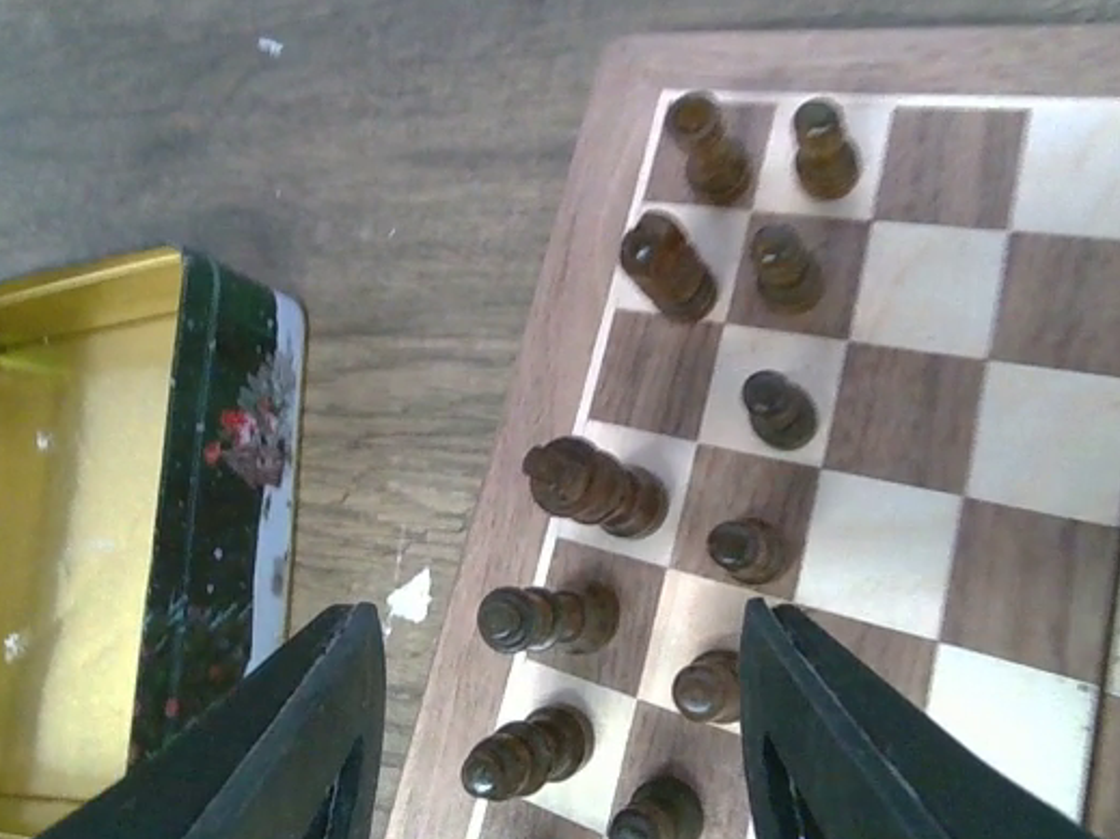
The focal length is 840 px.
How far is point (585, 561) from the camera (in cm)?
20.9
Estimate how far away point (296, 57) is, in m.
0.340
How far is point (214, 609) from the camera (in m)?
0.242
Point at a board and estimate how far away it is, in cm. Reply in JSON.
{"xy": [1008, 520], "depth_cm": 17.4}
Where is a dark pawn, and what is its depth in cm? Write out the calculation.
Position in the image: (534, 751)
Edge pixels: (512, 724), (541, 786)
Size in the image = √((541 - 512)² + (786 - 724)²) = 68 px
Physical size ≈ 1.3 cm
Depth = focal length × physical size / size in the image = 840 × 1.3 / 68 = 16.1 cm
